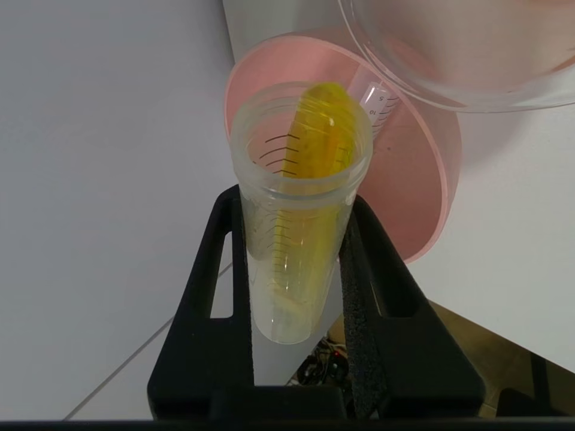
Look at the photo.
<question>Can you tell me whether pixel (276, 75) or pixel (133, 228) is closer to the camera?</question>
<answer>pixel (276, 75)</answer>
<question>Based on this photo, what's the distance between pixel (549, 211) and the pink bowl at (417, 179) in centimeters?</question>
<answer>7.6 centimetres</answer>
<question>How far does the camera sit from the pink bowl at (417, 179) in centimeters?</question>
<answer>25.8 centimetres</answer>
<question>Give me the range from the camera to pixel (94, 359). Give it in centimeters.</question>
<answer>32.0 centimetres</answer>
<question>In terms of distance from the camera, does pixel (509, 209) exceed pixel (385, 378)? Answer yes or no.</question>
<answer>yes</answer>
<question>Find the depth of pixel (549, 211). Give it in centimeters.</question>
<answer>23.9 centimetres</answer>
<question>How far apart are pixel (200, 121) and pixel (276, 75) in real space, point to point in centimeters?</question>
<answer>10.0 centimetres</answer>
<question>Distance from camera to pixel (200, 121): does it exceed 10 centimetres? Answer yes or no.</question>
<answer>yes</answer>
